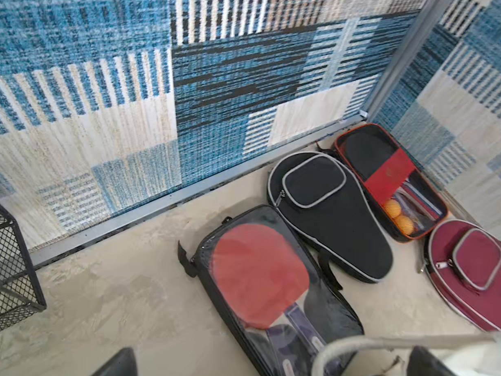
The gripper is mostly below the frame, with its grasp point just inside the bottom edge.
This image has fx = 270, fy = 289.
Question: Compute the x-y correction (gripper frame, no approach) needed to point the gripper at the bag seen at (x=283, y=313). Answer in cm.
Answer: 1.4 centimetres right, then 24.5 centimetres down.

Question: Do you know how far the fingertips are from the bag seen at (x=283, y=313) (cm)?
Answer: 34.6 centimetres.

